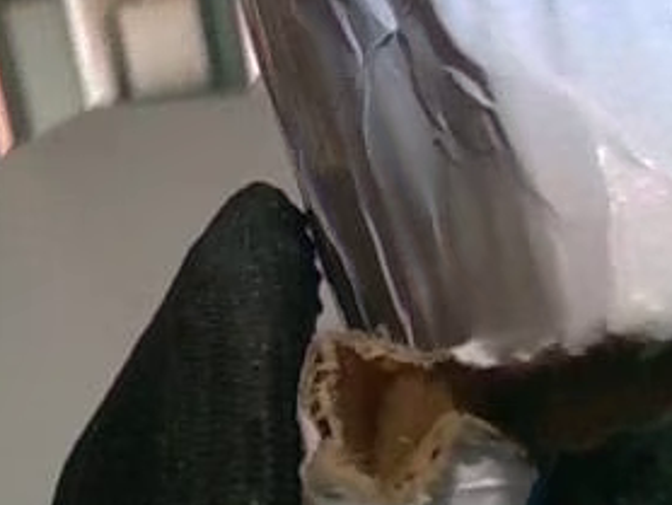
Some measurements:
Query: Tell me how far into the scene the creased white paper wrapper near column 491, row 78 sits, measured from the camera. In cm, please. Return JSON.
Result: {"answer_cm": 6.1}
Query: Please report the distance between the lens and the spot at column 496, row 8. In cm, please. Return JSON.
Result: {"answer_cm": 6.3}
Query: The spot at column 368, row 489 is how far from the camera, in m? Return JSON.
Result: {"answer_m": 0.061}
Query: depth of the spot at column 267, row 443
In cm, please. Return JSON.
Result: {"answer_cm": 6.3}
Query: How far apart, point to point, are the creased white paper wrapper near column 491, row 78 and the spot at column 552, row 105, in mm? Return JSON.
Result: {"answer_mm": 4}
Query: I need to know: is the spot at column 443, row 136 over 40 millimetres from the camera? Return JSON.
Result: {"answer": true}
